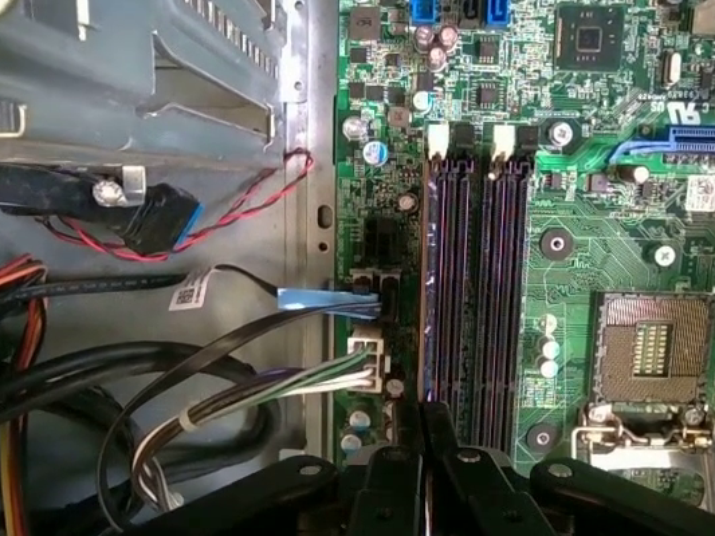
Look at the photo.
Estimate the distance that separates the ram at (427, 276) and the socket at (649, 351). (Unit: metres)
0.091
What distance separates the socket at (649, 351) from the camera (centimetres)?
19.2
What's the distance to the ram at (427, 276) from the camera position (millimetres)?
179
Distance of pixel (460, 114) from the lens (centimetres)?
18.3
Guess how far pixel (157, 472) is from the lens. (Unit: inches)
6.8
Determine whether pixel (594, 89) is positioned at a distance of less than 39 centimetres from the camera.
yes
